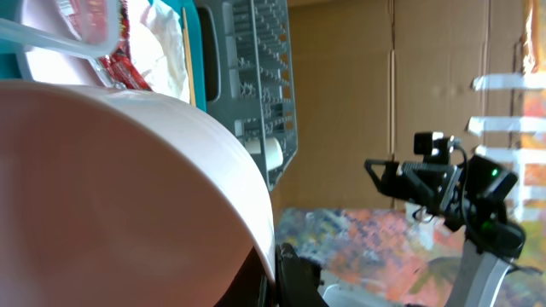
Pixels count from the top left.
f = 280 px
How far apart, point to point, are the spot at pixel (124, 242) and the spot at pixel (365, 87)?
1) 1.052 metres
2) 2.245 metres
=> 1) 1.052 metres
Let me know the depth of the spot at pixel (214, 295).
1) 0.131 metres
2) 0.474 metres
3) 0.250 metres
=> 1) 0.131 metres
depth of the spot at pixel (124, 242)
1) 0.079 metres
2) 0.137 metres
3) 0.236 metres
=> 2) 0.137 metres
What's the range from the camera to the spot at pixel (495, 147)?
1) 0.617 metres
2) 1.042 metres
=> 2) 1.042 metres
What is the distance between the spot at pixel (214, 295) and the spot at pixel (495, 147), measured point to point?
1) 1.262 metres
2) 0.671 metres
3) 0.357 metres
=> 1) 1.262 metres
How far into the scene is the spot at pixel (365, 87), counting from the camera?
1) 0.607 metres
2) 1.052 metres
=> 2) 1.052 metres
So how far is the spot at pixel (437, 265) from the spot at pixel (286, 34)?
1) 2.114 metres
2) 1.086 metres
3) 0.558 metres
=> 2) 1.086 metres
